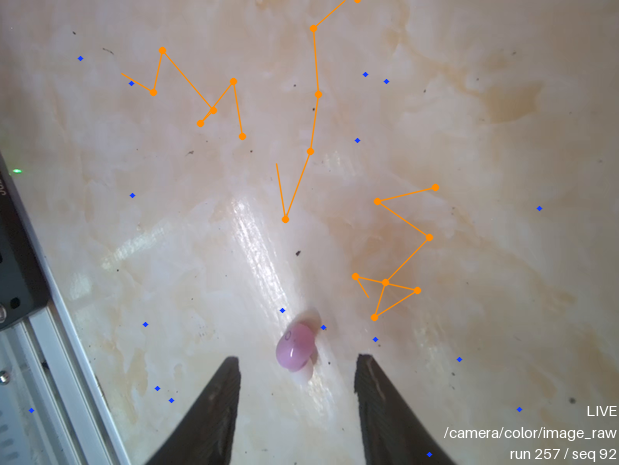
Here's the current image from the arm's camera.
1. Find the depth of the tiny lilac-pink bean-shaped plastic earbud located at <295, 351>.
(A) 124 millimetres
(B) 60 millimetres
A
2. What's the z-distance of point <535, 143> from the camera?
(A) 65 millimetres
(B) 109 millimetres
B
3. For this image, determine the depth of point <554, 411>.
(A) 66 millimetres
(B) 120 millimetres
B
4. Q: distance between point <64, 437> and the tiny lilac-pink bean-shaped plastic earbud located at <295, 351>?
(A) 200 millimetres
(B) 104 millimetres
A
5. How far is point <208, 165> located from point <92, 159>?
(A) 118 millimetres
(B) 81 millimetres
B
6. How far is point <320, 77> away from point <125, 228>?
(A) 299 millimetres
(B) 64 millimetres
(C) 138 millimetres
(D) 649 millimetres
C
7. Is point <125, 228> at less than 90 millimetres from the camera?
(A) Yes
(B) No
B
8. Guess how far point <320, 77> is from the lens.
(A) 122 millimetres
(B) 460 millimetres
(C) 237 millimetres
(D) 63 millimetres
A
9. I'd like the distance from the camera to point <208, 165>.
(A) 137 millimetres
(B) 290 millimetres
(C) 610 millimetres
A
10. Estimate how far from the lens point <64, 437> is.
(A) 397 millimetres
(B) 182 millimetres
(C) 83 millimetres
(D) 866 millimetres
B
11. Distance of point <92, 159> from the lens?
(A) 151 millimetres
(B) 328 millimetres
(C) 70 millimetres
A
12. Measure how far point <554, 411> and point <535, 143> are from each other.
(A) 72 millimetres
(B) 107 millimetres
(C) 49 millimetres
B
